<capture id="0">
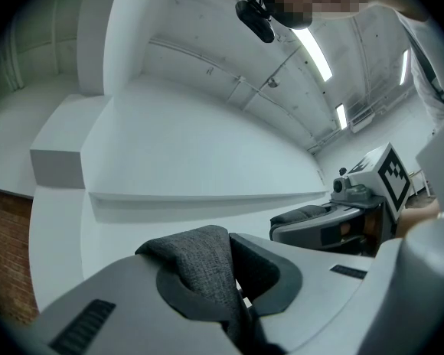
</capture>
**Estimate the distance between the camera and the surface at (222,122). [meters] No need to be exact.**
Close to 1.4 meters.

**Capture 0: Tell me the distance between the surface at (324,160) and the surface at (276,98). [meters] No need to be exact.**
Roughly 3.0 meters in a straight line.

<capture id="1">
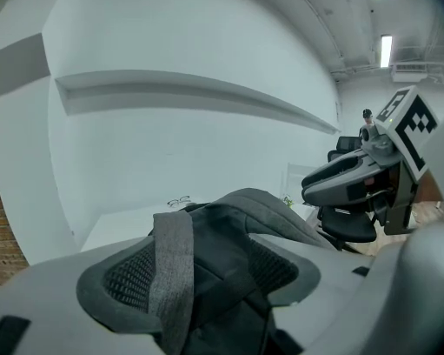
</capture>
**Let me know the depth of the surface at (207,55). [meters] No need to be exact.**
The depth is 0.6 meters.

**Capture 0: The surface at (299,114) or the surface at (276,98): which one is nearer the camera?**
It's the surface at (276,98).

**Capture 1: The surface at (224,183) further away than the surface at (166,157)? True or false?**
true

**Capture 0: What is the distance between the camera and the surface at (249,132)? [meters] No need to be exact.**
I'd estimate 1.6 meters.

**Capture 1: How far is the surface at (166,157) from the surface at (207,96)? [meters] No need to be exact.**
Estimated: 0.5 meters.

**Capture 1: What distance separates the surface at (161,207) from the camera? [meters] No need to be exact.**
The depth is 0.7 meters.

